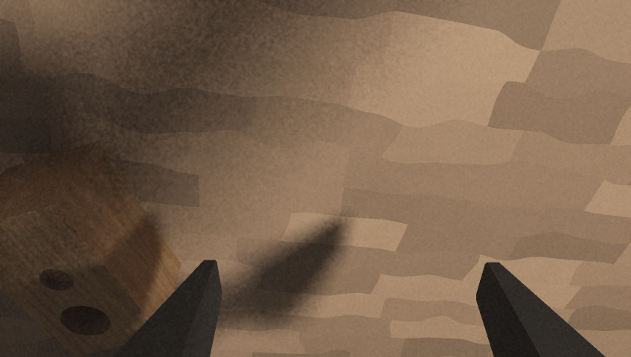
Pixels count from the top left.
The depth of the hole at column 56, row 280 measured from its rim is 0.5 cm.
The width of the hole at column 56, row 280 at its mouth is 1.2 cm.
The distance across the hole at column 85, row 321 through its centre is 2.0 cm.
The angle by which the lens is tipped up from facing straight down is 35 deg.
